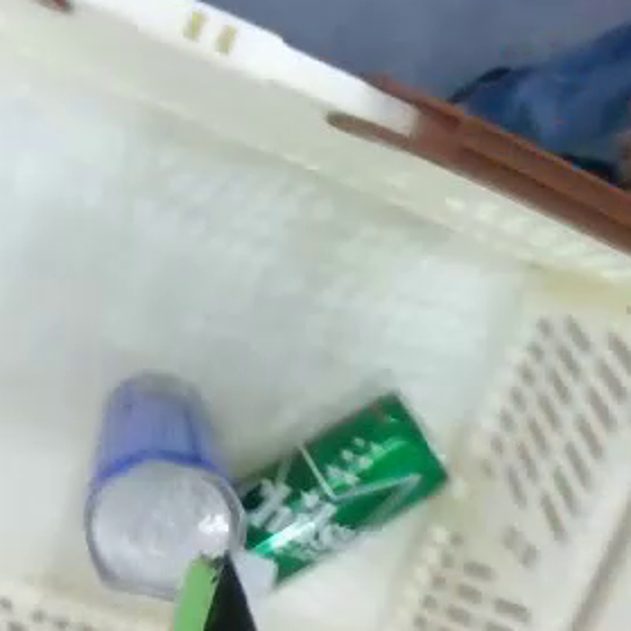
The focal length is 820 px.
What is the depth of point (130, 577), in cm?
24.0
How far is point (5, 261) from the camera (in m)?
0.335
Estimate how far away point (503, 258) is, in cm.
40.0
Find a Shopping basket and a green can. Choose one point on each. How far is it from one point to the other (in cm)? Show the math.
Shopping basket: at (609, 202), depth ≈ 19.5 cm
Green can: at (347, 482), depth ≈ 35.5 cm
Difference across the image ≈ 13.3 cm
Depth difference = 35.5 - 19.5 = 16.0 cm
Total distance = √(difference across the image² + depth difference²) = √(13.3² + 16.0²) = 20.8 cm
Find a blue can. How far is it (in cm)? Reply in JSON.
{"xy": [157, 469], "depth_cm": 24.2}
